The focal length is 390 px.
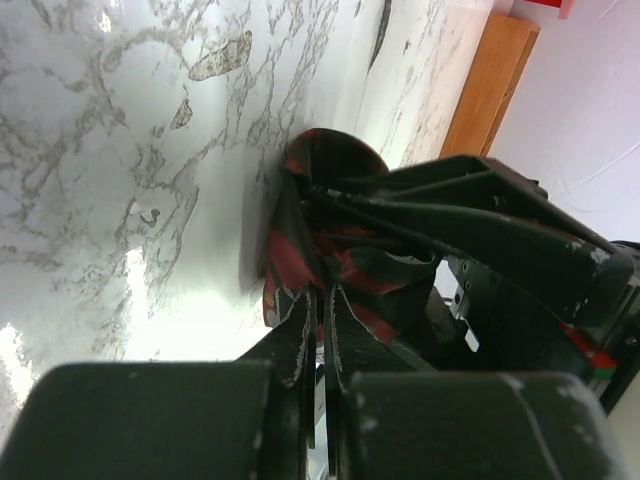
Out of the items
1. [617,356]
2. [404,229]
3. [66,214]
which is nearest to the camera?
[66,214]

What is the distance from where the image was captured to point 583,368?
0.12 meters

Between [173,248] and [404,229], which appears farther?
[404,229]

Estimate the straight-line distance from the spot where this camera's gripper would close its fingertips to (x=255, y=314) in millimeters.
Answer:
70

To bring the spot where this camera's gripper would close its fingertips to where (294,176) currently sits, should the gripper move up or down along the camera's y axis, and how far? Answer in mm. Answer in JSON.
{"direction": "up", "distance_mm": 44}

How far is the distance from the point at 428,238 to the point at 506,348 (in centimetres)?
5.5

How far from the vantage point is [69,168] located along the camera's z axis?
0.277 ft

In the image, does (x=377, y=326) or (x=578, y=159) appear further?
(x=578, y=159)

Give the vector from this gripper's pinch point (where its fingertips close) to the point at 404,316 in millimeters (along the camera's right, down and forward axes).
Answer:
(34, 12, 11)

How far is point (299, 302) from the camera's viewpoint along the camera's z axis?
12.1 centimetres

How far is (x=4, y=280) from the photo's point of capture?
82mm

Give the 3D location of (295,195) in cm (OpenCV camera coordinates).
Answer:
(-1.1, -1.7, 14.3)

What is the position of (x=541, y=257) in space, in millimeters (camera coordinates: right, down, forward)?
(64, 5, 115)

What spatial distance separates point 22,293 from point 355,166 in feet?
0.43

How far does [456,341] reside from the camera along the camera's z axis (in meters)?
0.17

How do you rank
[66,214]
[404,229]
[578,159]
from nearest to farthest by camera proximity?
1. [66,214]
2. [404,229]
3. [578,159]

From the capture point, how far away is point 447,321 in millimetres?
180

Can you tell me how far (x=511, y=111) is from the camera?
701 mm

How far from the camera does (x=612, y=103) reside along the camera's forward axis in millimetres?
627

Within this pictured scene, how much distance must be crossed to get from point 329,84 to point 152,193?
0.10 m

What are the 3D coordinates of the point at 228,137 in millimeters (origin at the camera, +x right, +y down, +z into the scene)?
(-32, -34, 128)

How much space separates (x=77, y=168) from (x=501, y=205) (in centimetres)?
14.0

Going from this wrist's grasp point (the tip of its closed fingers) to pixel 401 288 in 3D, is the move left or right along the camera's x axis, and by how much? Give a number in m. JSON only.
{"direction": "right", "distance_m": 0.031}

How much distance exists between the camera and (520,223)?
12.1 centimetres

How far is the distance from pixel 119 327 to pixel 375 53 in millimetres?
175

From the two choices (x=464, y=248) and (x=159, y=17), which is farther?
(x=464, y=248)

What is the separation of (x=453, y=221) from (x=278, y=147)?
0.07m
